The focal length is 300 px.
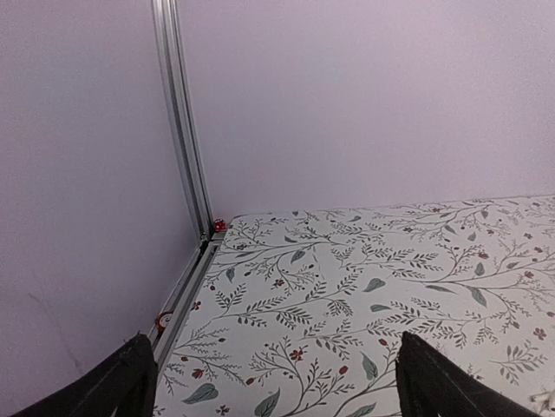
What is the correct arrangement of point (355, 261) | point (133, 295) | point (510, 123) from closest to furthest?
point (133, 295), point (355, 261), point (510, 123)

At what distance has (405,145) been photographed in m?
0.46

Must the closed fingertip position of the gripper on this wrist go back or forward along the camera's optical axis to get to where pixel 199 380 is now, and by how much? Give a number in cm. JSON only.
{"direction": "forward", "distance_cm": 14.5}

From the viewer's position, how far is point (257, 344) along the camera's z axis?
0.28 metres

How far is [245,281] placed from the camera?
1.226ft

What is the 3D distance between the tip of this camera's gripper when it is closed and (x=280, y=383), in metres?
0.17

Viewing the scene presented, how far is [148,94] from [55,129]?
0.629ft

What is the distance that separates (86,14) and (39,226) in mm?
232

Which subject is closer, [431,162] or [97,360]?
[97,360]

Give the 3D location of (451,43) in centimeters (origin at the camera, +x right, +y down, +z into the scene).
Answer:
(29.1, -26.5, 37.9)

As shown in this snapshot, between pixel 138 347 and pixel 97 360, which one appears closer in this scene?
pixel 138 347

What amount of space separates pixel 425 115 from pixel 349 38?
0.18 m

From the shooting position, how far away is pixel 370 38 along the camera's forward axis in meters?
0.40

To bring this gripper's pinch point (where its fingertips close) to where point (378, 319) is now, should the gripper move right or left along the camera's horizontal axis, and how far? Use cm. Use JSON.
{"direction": "right", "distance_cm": 10.9}

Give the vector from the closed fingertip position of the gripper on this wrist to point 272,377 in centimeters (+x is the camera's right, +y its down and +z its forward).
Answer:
(-0.2, 10.4, 14.4)

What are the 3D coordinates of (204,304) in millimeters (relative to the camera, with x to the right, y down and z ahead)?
(-86, 120, 338)

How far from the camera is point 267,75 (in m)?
0.44

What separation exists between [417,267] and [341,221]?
0.533 ft

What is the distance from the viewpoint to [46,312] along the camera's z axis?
7.59 inches

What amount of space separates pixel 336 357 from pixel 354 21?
45.5 cm

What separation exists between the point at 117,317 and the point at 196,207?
0.879ft

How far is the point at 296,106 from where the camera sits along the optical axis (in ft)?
1.50

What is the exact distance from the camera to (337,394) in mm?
213

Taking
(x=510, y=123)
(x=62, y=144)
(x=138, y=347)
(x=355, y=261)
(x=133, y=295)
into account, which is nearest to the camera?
(x=138, y=347)

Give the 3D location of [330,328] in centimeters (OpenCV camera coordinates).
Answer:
(5.8, 12.7, 28.4)

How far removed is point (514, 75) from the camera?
377mm
